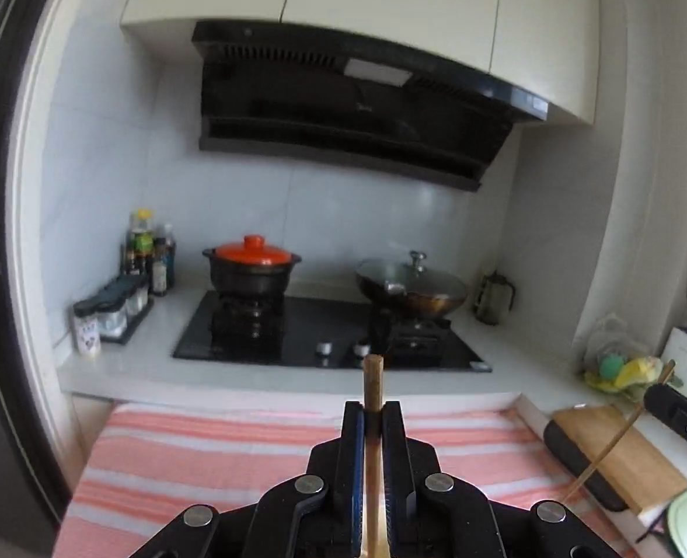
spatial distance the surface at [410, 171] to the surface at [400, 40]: 17.9 inches
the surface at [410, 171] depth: 42.4 inches
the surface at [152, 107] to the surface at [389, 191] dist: 32.6 inches
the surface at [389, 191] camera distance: 46.0 inches
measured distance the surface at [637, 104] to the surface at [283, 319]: 47.0 inches
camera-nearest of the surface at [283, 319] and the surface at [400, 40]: The surface at [400, 40]
